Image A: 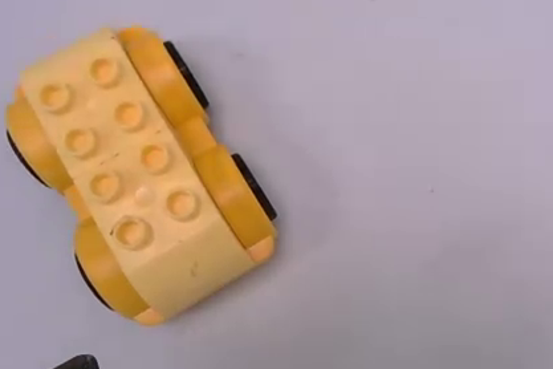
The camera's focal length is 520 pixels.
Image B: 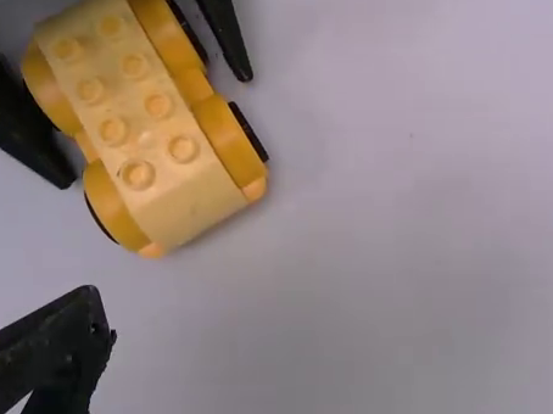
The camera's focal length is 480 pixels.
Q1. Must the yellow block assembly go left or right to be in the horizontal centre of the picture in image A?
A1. right

